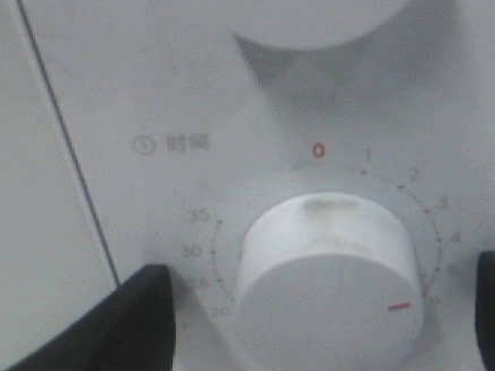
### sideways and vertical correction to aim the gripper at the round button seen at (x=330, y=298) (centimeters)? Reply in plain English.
The lateral and vertical move bringing the gripper in line with the round button seen at (x=330, y=298) is 0.2 centimetres to the left and 1.5 centimetres up.

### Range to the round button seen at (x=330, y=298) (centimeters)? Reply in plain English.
The camera's distance to the round button seen at (x=330, y=298) comes out to 10.4 centimetres.

